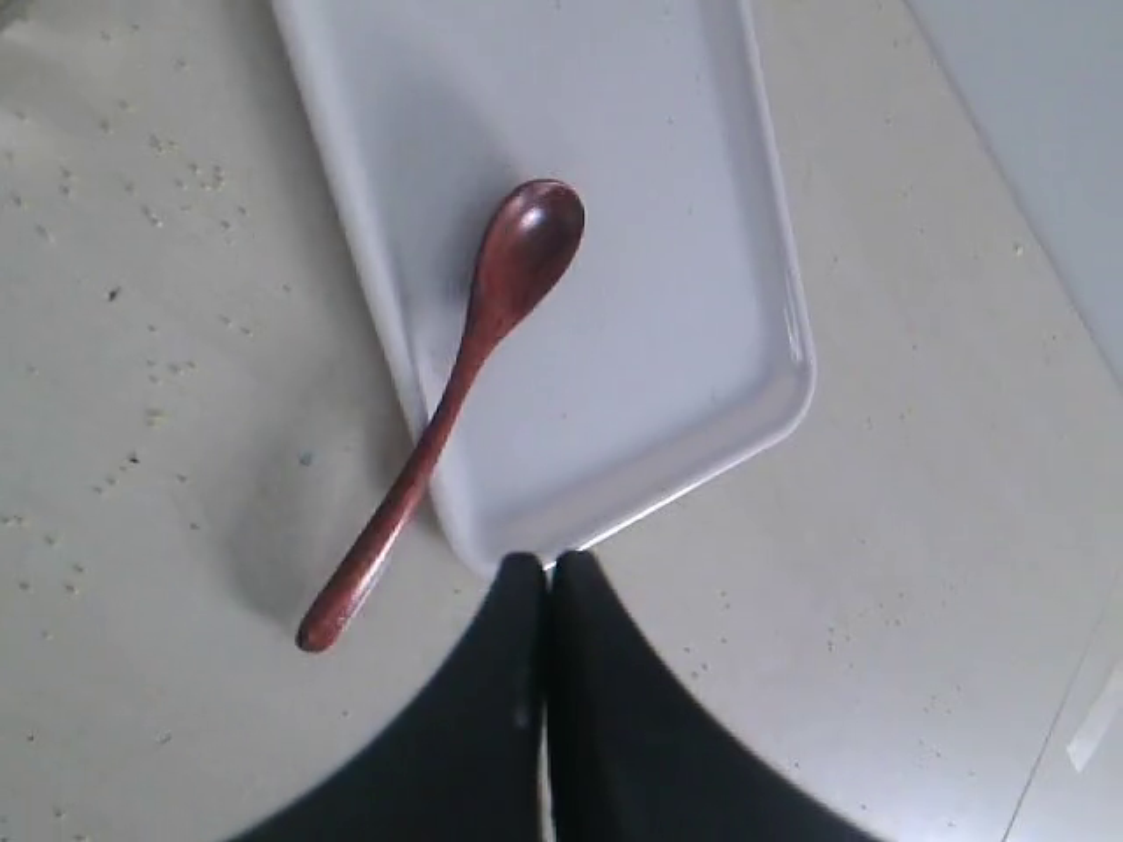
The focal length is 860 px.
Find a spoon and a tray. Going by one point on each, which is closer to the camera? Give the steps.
Spoon: at (536, 228), depth ≈ 30.3 cm
Tray: at (664, 363), depth ≈ 36.2 cm
Compare the depths: 30.3 < 36.2
Closer to the camera: spoon
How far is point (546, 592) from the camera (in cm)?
10.2
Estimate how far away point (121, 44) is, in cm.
25.0
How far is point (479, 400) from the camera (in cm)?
31.6
